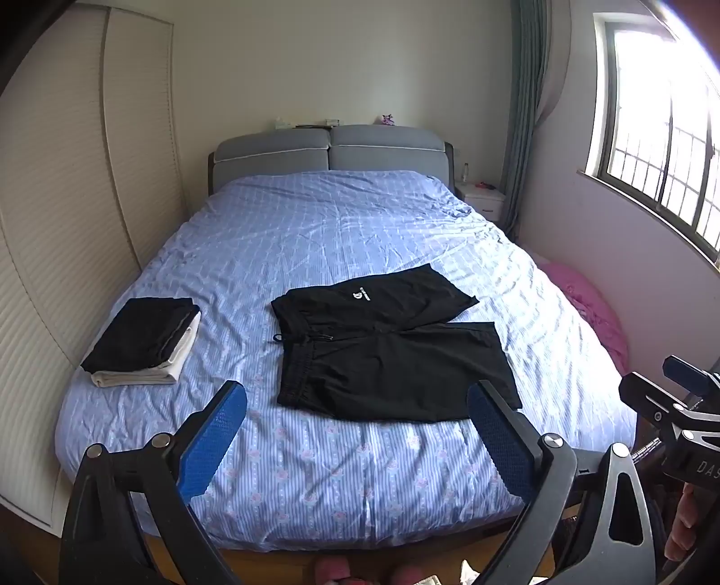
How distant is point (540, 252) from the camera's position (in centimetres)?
180.6

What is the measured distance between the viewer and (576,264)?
1418mm

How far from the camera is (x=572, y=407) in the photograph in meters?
0.440

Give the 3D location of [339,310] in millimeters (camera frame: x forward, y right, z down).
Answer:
(729, -44, 9)

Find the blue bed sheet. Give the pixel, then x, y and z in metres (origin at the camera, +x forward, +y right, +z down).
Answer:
[315, 234], at (1.108, -0.168, -0.296)

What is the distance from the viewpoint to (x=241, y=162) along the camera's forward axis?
1763mm

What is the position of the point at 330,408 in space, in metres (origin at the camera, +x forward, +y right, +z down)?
(0.527, -0.051, 0.202)

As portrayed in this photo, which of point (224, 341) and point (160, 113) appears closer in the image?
point (224, 341)

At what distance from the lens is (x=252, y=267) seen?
0.927 metres

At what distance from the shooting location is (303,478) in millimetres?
418

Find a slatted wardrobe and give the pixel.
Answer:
(68, 225)

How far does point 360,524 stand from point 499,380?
1.340 ft

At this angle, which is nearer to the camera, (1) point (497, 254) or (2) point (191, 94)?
(1) point (497, 254)

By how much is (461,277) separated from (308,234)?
0.629 m

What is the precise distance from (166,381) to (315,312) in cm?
43.5

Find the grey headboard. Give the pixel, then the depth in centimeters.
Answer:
[329, 153], 180.6 centimeters

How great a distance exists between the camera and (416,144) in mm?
1800

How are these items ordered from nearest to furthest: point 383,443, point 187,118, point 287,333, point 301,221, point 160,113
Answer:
point 383,443 < point 287,333 < point 301,221 < point 160,113 < point 187,118

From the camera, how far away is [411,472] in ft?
1.388

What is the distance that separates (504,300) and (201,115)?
2.570 meters

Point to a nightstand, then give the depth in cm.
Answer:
(482, 200), 203.6 cm
